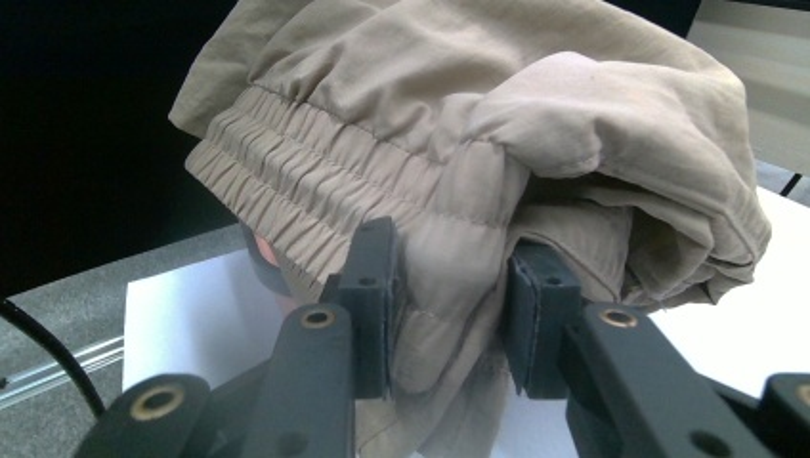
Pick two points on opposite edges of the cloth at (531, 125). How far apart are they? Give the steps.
Physical span ≈ 12.9 cm
Edges: (295, 267), (676, 38)
Apparent span = √((676 - 295)² + (267 - 38)²) = 445 px
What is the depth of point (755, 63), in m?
1.155
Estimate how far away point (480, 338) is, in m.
0.086
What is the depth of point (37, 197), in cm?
94.7
